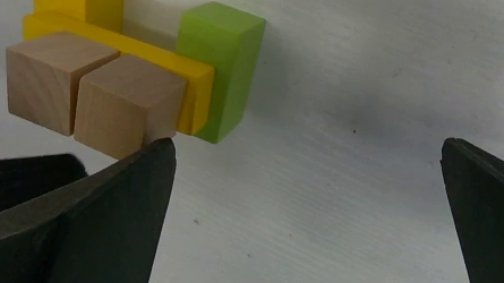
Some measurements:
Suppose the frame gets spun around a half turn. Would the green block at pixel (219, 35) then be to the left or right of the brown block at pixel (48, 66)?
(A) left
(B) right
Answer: A
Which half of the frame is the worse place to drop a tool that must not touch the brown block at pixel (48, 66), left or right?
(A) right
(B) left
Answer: B
